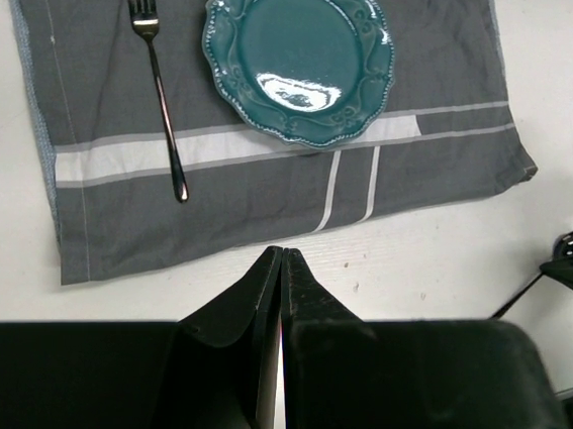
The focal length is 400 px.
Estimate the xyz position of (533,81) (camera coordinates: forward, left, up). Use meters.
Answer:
(0.528, -0.339, 0.183)

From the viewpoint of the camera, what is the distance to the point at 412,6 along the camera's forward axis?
454 millimetres

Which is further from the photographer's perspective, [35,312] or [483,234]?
[483,234]

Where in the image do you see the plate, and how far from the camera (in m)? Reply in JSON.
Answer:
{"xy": [299, 48], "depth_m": 0.403}

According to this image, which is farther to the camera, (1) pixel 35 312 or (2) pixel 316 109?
(2) pixel 316 109

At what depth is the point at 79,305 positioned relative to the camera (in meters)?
0.334

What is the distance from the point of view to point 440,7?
467 millimetres

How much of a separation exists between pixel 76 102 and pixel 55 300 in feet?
0.543

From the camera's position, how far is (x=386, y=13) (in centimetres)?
44.0

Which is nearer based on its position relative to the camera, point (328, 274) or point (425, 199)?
point (328, 274)

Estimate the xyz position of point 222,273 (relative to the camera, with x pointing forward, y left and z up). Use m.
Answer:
(0.376, 0.060, -0.055)

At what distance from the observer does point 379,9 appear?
0.423 m

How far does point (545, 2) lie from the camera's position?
1.779 ft

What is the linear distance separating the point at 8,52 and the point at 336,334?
1.303ft

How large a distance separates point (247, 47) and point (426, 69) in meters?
0.217

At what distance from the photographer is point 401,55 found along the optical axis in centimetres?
44.7

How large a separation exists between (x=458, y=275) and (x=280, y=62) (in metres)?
0.322

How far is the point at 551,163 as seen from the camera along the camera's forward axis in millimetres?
535
